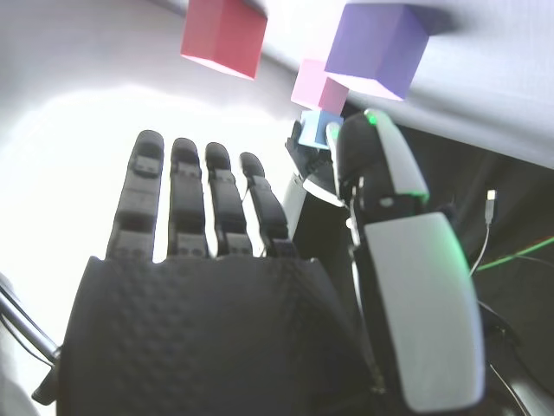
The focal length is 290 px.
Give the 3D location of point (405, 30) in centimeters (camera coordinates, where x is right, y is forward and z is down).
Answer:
(8.8, 20.7, -14.5)

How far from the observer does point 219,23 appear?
11.65 inches

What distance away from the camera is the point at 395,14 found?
7.84 inches

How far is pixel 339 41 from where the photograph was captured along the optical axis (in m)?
0.232

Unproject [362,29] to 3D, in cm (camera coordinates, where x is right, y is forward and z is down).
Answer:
(5.8, 21.6, -15.2)

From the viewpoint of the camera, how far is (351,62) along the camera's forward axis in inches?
8.83

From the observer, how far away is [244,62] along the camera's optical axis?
329mm

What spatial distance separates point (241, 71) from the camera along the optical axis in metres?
0.331

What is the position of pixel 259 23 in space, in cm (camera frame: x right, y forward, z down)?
(-3.0, 32.1, -23.2)

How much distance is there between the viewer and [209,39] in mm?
305

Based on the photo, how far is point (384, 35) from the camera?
0.672ft

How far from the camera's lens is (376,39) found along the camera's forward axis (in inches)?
8.21
